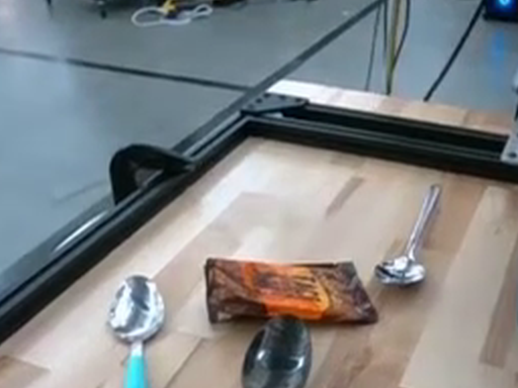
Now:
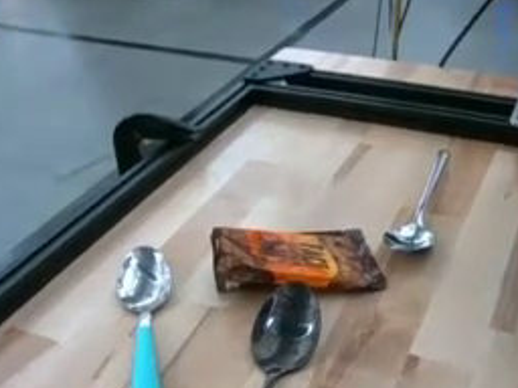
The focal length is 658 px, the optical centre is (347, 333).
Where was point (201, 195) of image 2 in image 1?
[195, 225]
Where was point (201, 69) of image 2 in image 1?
[198, 96]
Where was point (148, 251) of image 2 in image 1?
[141, 281]
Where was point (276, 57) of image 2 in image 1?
[272, 89]
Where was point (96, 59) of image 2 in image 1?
[95, 85]
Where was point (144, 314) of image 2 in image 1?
[136, 343]
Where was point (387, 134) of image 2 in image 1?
[380, 168]
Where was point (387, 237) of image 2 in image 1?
[379, 270]
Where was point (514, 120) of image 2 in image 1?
[505, 157]
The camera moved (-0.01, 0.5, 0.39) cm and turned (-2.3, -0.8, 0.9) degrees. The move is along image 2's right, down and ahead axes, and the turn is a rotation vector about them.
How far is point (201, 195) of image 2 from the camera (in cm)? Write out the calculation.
Same point in image 1: (195, 225)
Lens distortion: small
With the camera's turn undone = (195, 225) rotated by (2.3, 0.8, -0.9) degrees = (202, 200)
Parallax in y = 200 - 195 = 5 px, too small to triangulate
Depth by eye: about 58.3 cm
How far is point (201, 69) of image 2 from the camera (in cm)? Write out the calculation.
Same point in image 1: (198, 96)
Lens distortion: small
With the camera's turn undone = (198, 96) rotated by (2.3, 0.8, -0.9) degrees = (201, 69)
Parallax in x = 201 - 201 = 0 px, too small to triangulate
Depth by eye: about 320.1 cm
